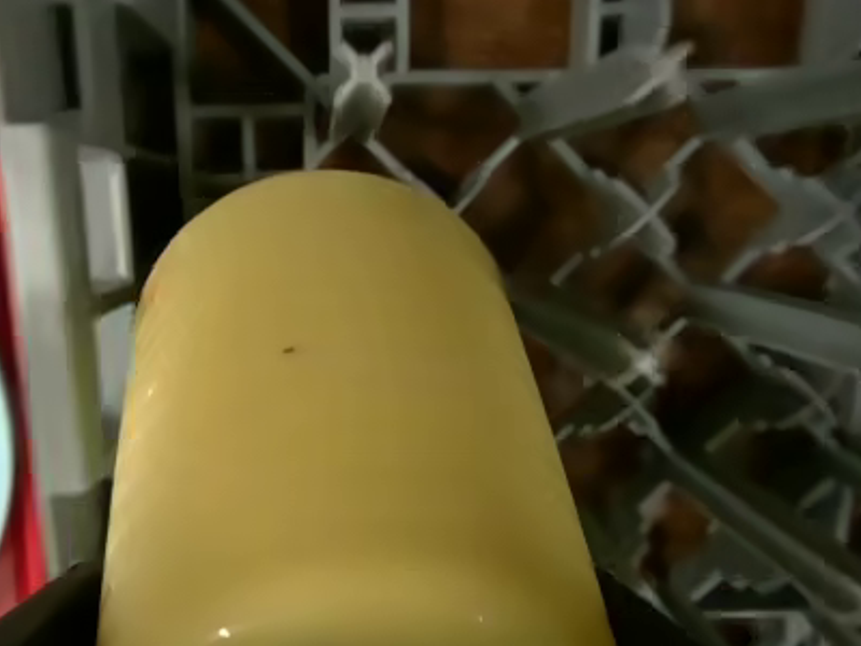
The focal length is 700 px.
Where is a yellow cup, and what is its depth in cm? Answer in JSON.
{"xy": [349, 580], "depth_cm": 6.4}
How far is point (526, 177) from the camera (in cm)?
20.9
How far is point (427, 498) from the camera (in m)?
0.07
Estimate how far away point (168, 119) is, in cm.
19.0
